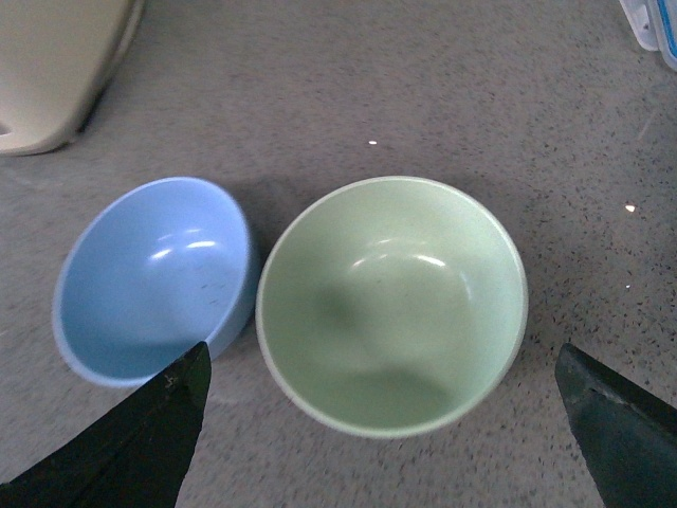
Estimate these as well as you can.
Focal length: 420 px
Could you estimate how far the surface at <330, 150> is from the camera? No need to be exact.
Approx. 32 centimeters.
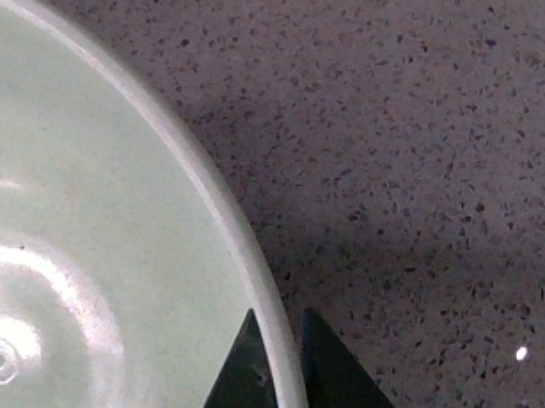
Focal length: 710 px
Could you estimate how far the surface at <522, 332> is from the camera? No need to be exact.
Approx. 20 centimeters.
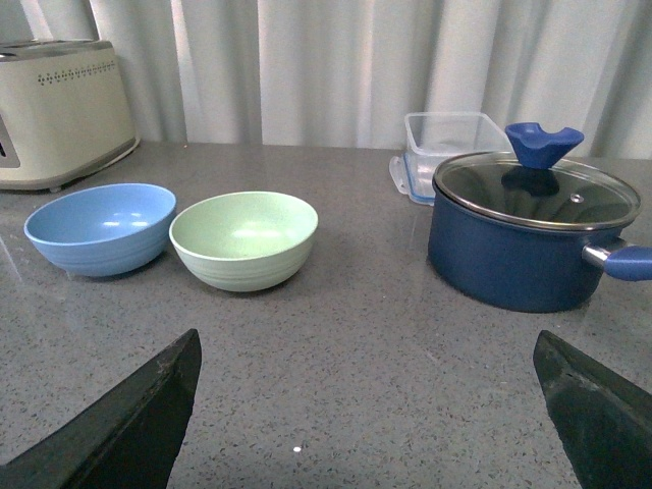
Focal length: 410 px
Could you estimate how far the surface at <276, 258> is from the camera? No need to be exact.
Approx. 33 centimeters.
